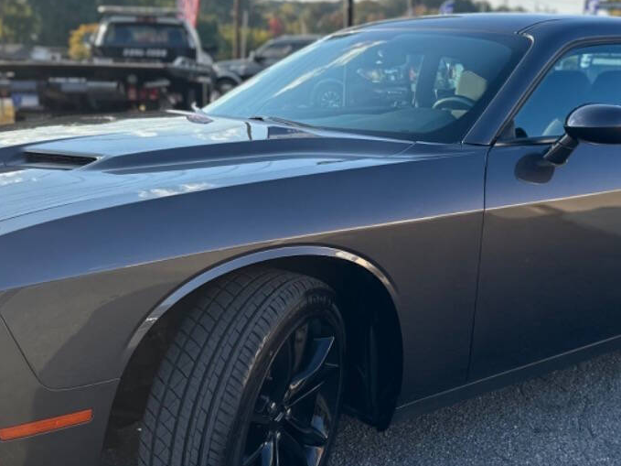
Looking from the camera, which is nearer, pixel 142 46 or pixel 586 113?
pixel 586 113

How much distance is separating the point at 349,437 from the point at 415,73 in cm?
136

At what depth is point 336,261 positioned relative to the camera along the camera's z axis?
7.35 ft

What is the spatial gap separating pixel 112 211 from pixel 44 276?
220 millimetres

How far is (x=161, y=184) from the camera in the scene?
6.57ft

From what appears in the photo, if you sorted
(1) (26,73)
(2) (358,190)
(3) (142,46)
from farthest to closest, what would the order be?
(3) (142,46)
(1) (26,73)
(2) (358,190)

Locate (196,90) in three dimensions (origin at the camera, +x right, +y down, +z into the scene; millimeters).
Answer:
(-1522, -1914, 10639)

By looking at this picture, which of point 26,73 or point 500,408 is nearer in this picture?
point 500,408

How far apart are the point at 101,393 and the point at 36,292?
29 centimetres

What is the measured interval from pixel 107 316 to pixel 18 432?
0.98ft

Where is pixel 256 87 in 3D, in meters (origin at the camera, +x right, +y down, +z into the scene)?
(-0.23, -0.62, 3.37)

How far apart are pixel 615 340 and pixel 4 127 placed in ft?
8.00

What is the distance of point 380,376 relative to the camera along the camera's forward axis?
241 cm

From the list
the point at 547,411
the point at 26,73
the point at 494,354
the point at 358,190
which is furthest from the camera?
the point at 26,73

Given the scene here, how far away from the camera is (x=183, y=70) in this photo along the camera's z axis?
9871 millimetres

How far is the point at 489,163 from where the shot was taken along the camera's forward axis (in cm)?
245

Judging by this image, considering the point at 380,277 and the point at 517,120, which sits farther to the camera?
the point at 517,120

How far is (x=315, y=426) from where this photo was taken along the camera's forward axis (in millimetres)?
2292

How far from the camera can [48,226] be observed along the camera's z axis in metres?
1.73

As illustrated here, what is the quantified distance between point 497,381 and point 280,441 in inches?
32.7

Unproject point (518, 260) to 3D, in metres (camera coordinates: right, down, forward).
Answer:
(0.66, 0.09, 2.50)

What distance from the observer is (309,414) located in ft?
7.49

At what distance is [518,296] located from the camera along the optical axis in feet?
8.32
